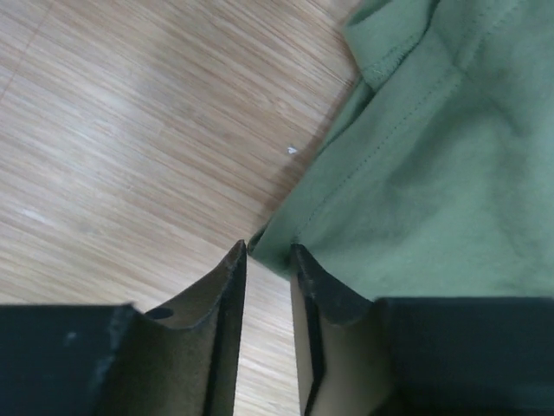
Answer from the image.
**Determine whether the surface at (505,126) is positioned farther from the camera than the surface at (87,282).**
No

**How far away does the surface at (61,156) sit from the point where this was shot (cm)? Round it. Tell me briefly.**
Maybe 14 centimetres.

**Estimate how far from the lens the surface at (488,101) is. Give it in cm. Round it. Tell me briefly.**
Roughly 14 centimetres.

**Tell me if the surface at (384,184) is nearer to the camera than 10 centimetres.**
No

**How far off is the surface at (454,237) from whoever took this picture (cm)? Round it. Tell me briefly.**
Looks like 16 centimetres.

